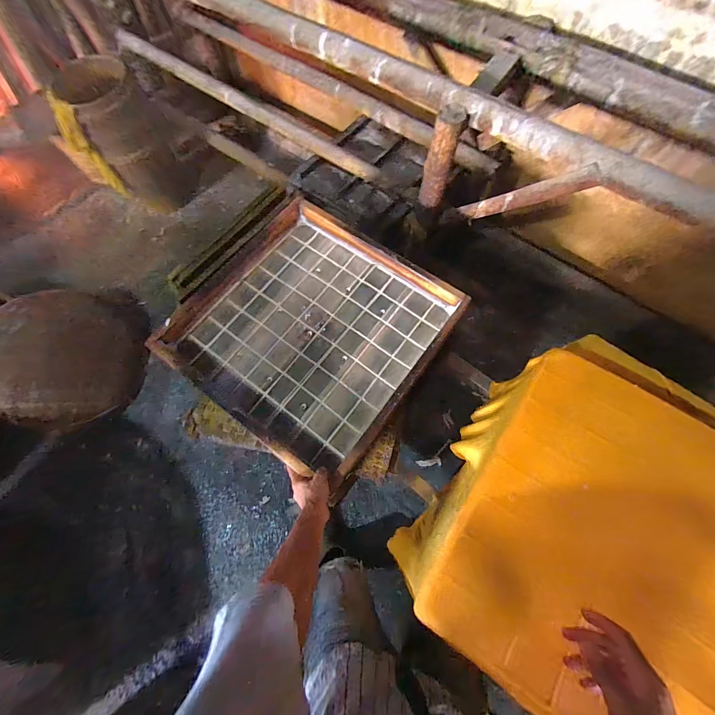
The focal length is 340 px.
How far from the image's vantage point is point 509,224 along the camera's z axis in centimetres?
149.1

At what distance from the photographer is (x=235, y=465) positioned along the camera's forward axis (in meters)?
1.342

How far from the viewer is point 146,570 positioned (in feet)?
4.180

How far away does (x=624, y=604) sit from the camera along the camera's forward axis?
19.03 inches

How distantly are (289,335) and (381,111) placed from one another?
1.061 metres

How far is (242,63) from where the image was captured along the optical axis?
5.721 ft

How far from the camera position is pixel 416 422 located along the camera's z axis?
4.449ft

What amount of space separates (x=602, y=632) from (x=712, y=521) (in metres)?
0.302

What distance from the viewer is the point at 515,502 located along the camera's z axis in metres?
0.529

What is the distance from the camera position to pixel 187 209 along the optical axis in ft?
6.439

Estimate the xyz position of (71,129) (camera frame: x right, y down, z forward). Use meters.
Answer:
(-1.231, -0.981, 1.446)

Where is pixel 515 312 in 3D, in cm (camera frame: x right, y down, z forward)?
(74.1, -21.2, 157.8)

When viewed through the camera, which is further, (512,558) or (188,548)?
(188,548)

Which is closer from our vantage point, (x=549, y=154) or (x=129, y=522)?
(x=549, y=154)

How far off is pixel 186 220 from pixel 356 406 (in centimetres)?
177.3

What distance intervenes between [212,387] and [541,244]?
1444 millimetres

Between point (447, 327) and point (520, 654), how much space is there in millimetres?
593

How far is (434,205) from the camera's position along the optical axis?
1.014 metres

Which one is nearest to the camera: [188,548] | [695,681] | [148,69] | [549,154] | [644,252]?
[695,681]

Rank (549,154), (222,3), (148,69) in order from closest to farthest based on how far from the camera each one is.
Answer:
(549,154), (222,3), (148,69)

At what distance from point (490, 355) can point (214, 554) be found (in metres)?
1.425

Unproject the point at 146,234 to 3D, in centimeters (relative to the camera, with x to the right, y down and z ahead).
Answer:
(-121.2, -70.7, 193.0)

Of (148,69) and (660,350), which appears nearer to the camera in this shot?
(660,350)
